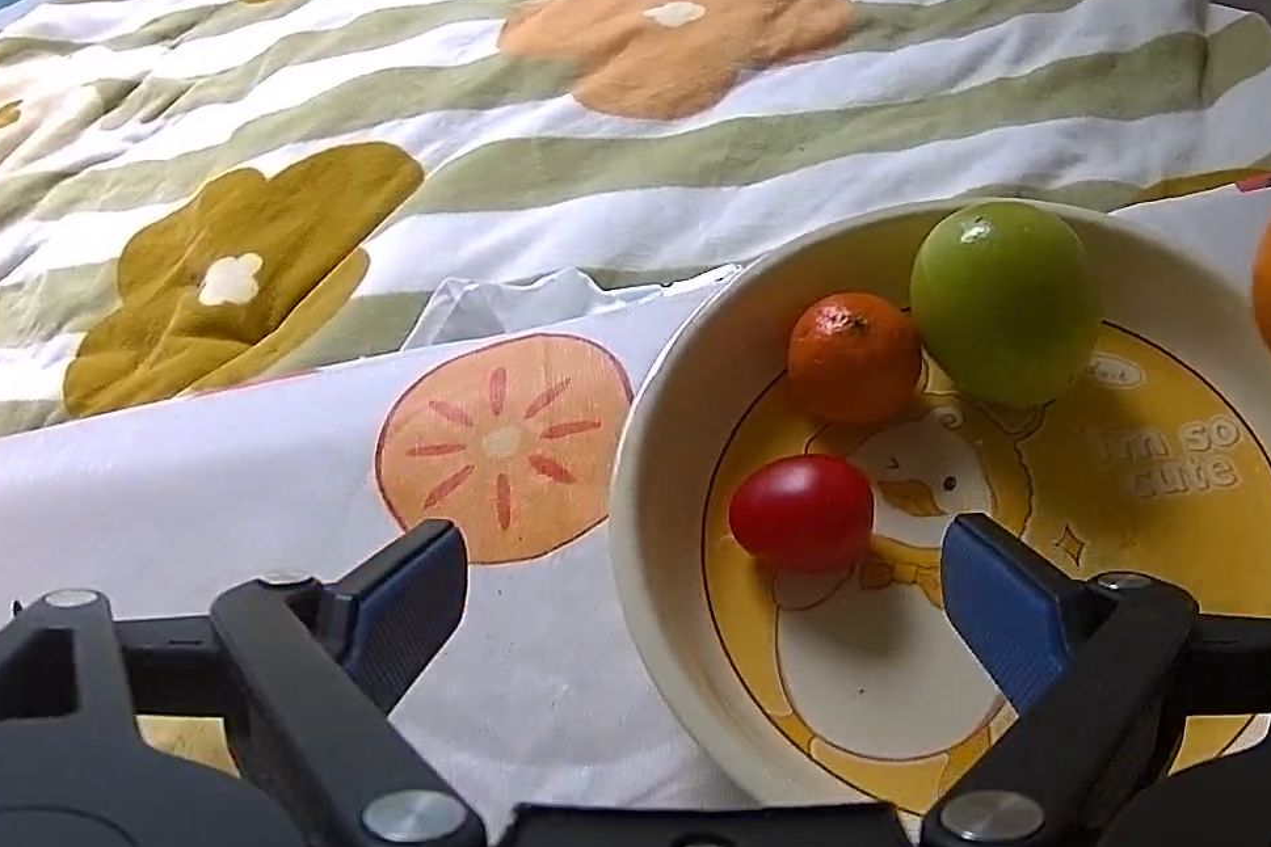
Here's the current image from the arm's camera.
Treating the image as a 2D array with row 0 at the bottom, is the green apple near (1006, 302) in a lower-numbered row than the red cherry tomato near (800, 514)?
No

If the image were rotated 90 degrees counterclockwise, would the green apple near (1006, 302) be above or below the red cherry tomato near (800, 514)?
Above

To set a sponge in the opposite half of the image from the small mandarin near (855, 357), should the robot put it in the left or right half?
Left

In the camera image, is it false that the green apple near (1006, 302) isn't on the red cherry tomato near (800, 514)'s right?
Yes

